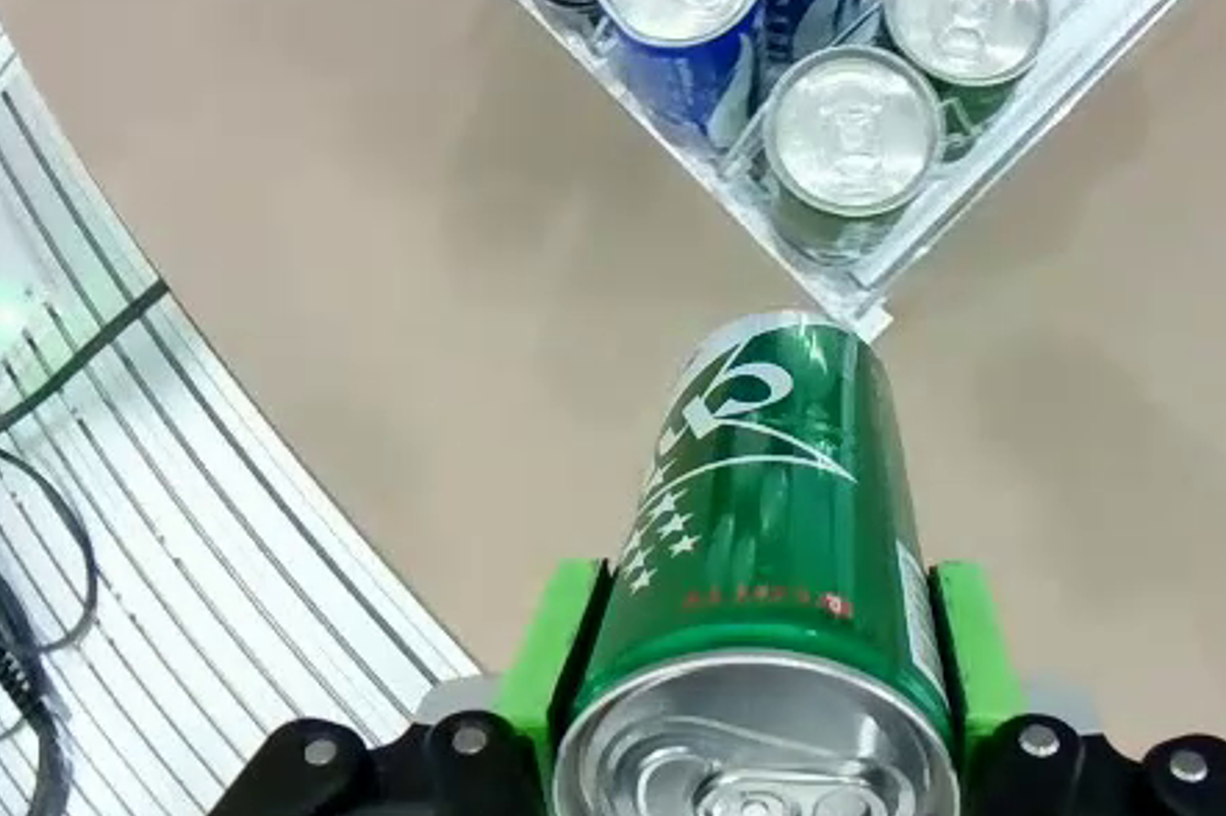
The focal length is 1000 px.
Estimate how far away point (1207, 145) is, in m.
0.42
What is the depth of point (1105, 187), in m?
0.42
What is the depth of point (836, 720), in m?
0.10
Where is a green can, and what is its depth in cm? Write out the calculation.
Position in the image: (764, 512)
Opposite edges: (600, 616), (936, 628)
Apparent size = √((936 - 600)² + (628 - 616)²) = 336 px
Real size ≈ 4.1 cm
Depth = focal length · real size / apparent size = 1000 · 4.1 / 336 = 12.2 cm
